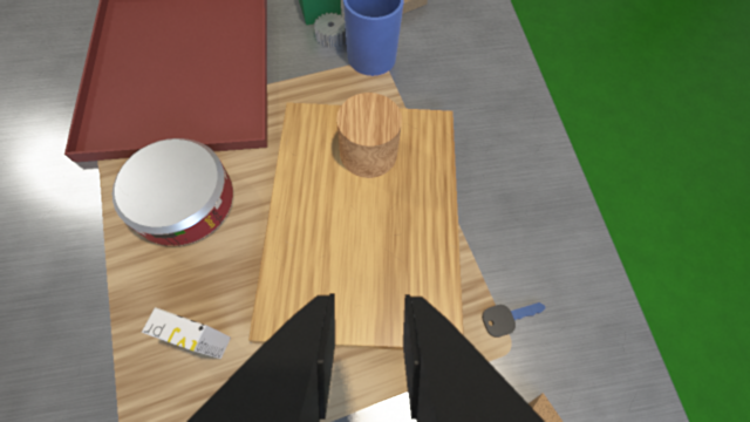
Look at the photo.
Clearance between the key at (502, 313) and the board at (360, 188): 19 millimetres
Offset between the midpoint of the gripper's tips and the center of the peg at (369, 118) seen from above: 173 millimetres
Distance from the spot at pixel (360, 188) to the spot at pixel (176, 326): 168 millimetres
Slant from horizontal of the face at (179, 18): 0°
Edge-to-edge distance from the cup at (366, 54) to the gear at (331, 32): 9 millimetres
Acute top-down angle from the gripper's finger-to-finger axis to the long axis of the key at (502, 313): 17°
